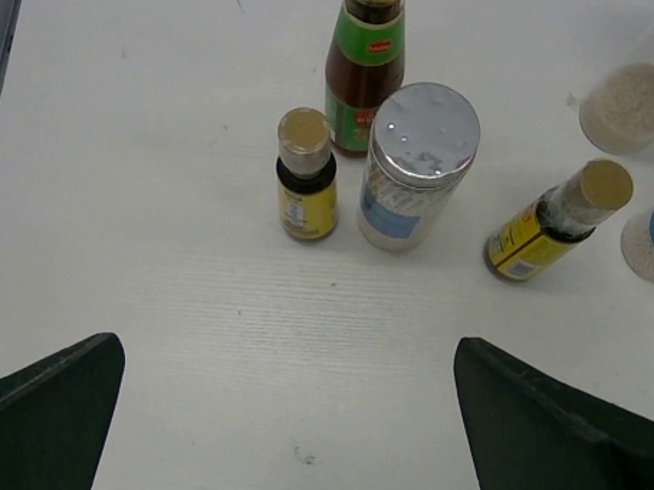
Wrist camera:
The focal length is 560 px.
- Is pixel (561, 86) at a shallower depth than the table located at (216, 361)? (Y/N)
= N.
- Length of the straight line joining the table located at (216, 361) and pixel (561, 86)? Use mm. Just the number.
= 355
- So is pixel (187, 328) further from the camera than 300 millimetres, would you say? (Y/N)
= Y.
